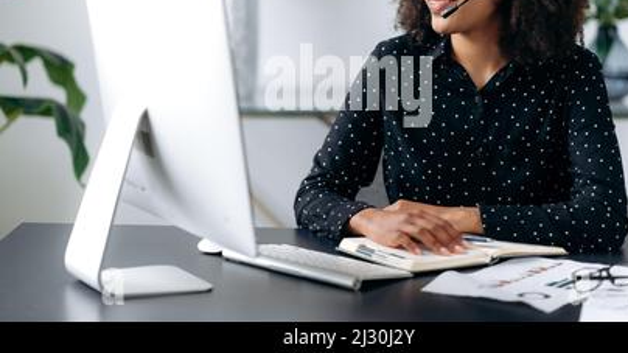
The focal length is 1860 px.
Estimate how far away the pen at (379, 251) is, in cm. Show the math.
Edges: (354, 249), (405, 254)
True size across the line of sight ≈ 7.0 cm
Apparent size = √((405 - 354)² + (254 - 249)²) = 51 px
Depth = focal length × true size / apparent size = 1860 × 7.0 / 51 = 255.3 cm
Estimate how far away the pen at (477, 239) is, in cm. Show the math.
Edges: (463, 238), (491, 239)
True size across the line of sight ≈ 4.1 cm
Apparent size = √((491 - 463)² + (239 - 238)²) = 28 px
Depth = focal length × true size / apparent size = 1860 × 4.1 / 28 = 272.4 cm
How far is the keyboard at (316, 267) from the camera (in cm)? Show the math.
Edges: (221, 250), (411, 276)
True size across the line of sight ≈ 25.6 cm
Apparent size = √((411 - 221)² + (276 - 250)²) = 192 px
Depth = focal length × true size / apparent size = 1860 × 25.6 / 192 = 248.0 cm
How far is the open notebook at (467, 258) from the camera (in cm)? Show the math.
Edges: (341, 252), (565, 251)
True size across the line of sight ≈ 30.8 cm
Apparent size = √((565 - 341)² + (252 - 251)²) = 224 px
Depth = focal length × true size / apparent size = 1860 × 30.8 / 224 = 255.8 cm
